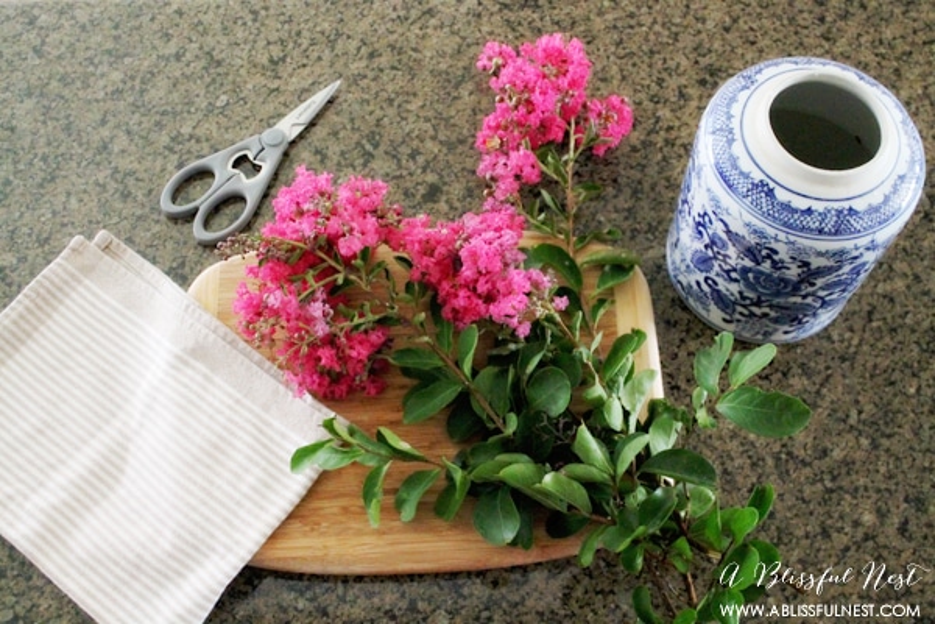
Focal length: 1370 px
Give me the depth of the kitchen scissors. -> 132.9 cm
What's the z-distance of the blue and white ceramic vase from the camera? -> 103.5 cm
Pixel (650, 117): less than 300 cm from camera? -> Yes
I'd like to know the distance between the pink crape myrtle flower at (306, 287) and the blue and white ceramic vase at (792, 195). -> 41.3 cm
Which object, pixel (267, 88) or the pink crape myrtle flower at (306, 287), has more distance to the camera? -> Pixel (267, 88)
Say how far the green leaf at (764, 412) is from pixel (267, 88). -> 64.0 cm
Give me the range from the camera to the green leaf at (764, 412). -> 103.0 cm
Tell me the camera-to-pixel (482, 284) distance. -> 112.7 cm
